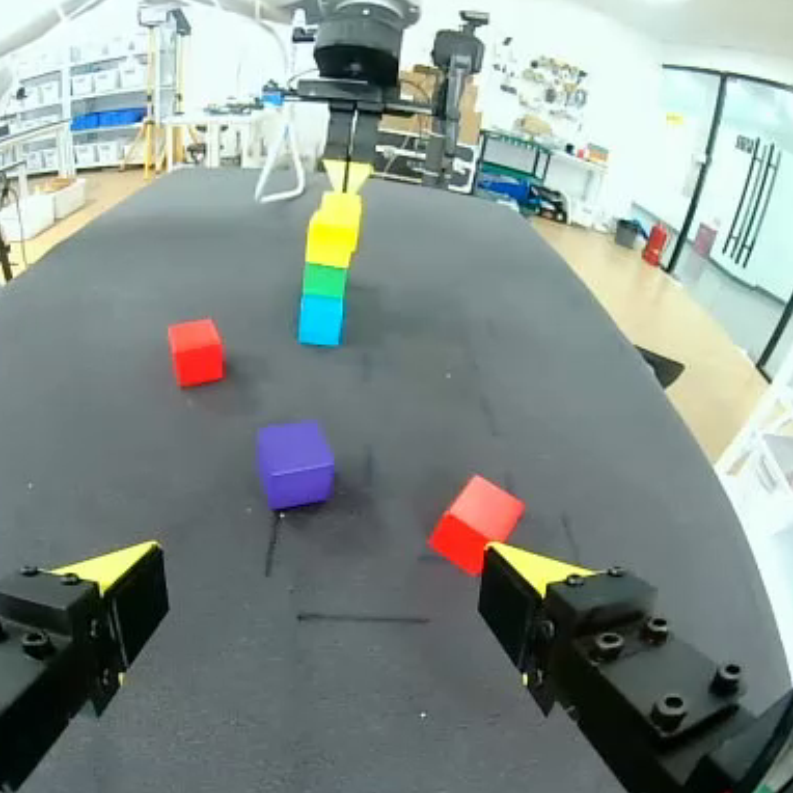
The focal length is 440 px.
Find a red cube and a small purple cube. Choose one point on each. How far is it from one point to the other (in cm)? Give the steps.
Red cube: pixel (484, 513), depth: about 18.3 cm
Small purple cube: pixel (295, 461), depth: about 19.7 cm
Offset across the image: about 8.7 cm
Depth offset = 19.7 - 18.3 = 1.4 cm
Straight-line distance = sqrt(offset across the image^2 + depth offset^2) = sqrt(8.7^2 + 1.4^2) = 8.8 cm
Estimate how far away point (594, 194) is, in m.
3.717
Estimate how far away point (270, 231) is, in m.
0.495
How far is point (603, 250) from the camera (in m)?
3.323
